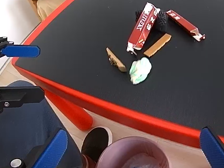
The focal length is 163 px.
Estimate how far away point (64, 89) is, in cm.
25.0
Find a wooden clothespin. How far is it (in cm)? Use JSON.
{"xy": [115, 60], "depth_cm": 24.4}
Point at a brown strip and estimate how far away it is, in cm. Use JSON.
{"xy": [157, 45], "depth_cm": 25.9}
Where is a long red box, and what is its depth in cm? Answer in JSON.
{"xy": [143, 29], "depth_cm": 25.0}
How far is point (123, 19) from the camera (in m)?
0.327
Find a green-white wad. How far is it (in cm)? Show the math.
Location: (140, 70)
Endpoints: (129, 76), (151, 65)
Span in the image = sqrt((151 - 129)**2 + (76 - 65)**2) = 25 px
Actual span ~ 3.4 cm
Depth = focal length * actual span / span in the image = 163 * 3.4 / 25 = 22.2 cm
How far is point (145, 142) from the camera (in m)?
0.450
